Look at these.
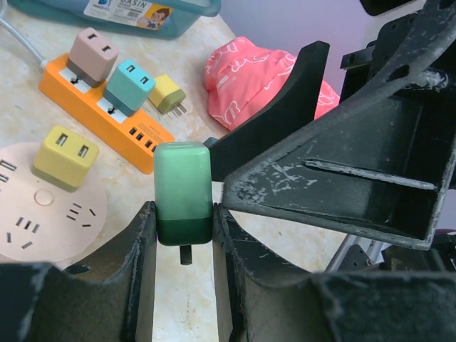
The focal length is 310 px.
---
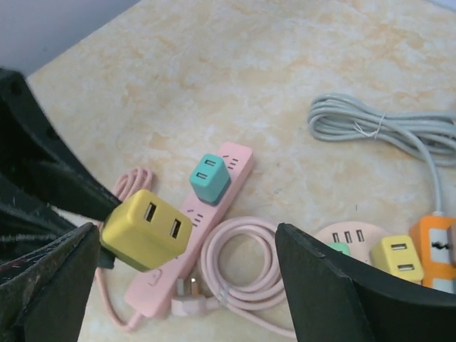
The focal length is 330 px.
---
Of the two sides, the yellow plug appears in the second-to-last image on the left.
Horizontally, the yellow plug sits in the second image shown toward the left.
